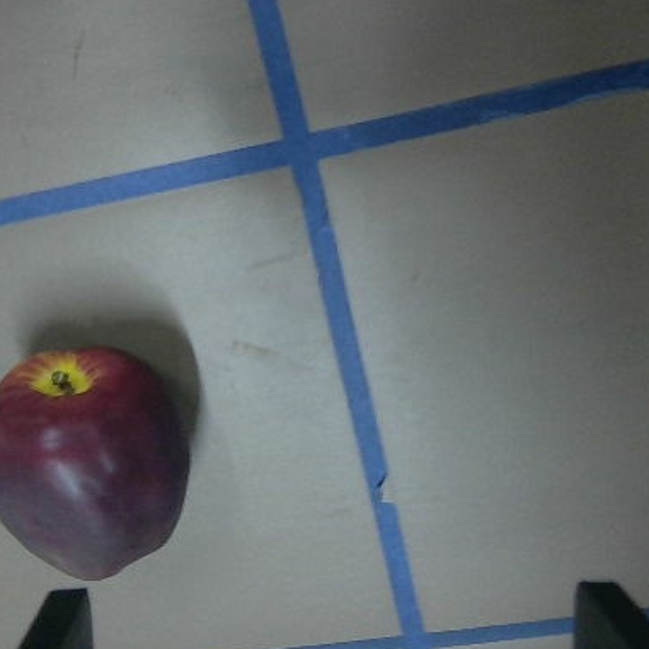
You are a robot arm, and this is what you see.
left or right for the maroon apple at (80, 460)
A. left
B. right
A.
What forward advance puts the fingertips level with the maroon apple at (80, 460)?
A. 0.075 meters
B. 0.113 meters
B.
